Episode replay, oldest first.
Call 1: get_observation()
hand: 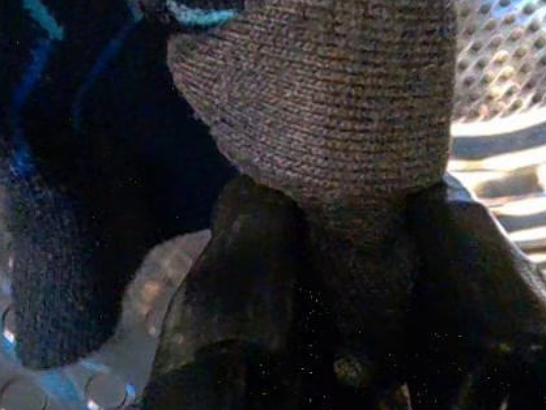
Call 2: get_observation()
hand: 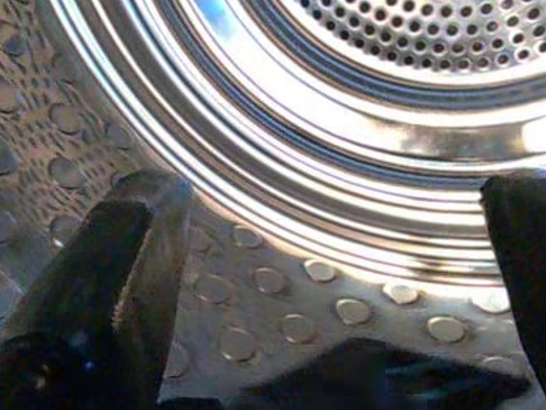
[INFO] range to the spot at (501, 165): 38.5 cm.
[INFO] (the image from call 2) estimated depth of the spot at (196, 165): 42.2 cm.
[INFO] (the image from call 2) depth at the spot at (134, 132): 41.1 cm.
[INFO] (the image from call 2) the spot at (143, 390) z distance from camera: 6.7 cm.
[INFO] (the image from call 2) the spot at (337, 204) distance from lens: 41.3 cm.
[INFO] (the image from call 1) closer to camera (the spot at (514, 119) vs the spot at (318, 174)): The spot at (318, 174).
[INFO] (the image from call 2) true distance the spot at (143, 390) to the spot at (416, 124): 37.8 cm.
